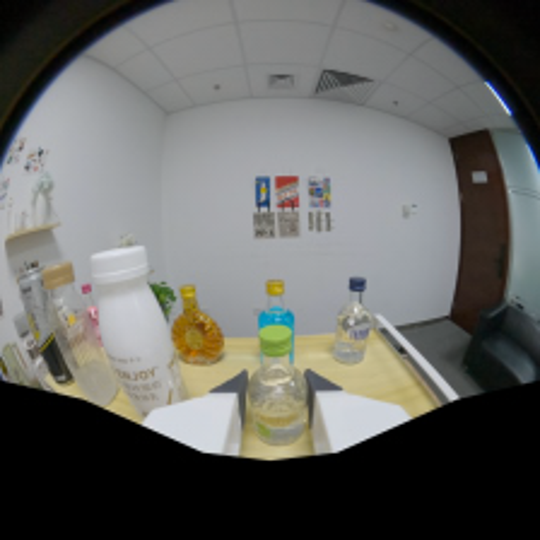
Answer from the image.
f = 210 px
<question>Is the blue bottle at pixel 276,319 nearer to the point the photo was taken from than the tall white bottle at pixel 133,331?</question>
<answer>Nope.</answer>
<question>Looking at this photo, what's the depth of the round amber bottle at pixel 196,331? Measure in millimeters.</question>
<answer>Its depth is about 214 mm.</answer>
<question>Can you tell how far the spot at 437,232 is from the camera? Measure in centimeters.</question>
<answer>Estimated at 183.6 cm.</answer>
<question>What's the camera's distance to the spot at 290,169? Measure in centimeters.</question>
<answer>About 174.0 cm.</answer>
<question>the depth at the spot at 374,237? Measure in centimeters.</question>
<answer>The spot at 374,237 sits about 186.8 cm away.</answer>
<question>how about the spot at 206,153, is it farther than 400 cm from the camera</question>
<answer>Nope.</answer>
